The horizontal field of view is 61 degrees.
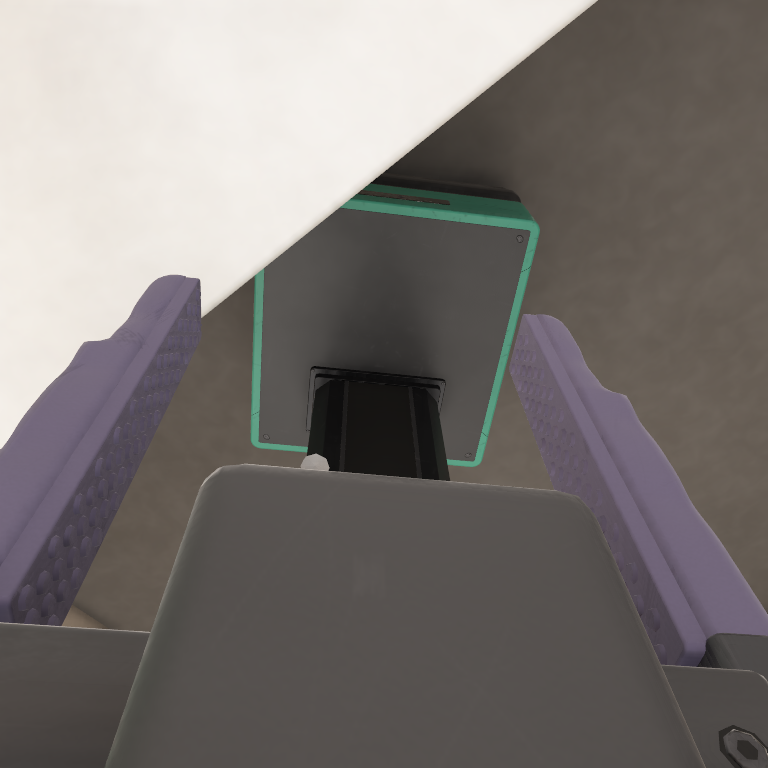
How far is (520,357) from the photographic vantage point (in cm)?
16.3

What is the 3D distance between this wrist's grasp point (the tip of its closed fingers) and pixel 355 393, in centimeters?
81.2

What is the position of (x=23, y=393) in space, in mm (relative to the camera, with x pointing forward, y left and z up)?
(450, 250, -7)

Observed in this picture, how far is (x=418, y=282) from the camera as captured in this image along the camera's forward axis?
0.946 meters

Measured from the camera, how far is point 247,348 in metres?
1.267

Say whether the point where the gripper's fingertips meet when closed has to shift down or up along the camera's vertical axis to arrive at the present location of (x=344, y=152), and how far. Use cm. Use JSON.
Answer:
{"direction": "up", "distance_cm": 11.8}

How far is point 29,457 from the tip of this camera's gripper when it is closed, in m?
0.090

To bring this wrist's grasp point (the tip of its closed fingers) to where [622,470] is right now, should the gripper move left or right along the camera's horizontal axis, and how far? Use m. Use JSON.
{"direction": "right", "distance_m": 0.046}

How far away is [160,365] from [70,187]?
30.8cm

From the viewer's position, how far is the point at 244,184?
1.249 ft

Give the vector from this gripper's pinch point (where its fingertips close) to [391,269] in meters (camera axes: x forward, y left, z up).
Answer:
(0.767, -0.017, 0.149)

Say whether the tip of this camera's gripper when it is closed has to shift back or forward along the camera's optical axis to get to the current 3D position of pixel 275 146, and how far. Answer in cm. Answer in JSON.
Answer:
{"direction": "forward", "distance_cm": 20.2}

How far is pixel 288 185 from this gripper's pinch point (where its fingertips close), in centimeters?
24.2

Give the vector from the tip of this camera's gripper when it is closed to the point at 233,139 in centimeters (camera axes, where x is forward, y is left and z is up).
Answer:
(20.0, 7.9, 12.3)

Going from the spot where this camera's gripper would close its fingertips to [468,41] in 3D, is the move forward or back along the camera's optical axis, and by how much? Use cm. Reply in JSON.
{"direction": "forward", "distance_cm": 17.7}

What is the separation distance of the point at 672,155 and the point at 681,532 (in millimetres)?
1165

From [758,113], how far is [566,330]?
1.152 metres

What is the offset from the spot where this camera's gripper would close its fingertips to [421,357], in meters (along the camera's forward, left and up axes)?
(0.842, -0.064, 0.026)

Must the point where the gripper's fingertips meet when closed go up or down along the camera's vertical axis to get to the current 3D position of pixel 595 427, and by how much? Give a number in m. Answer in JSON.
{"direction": "down", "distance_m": 0.023}

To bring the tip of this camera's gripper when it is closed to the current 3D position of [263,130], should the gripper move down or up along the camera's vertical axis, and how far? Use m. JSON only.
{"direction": "up", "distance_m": 0.127}
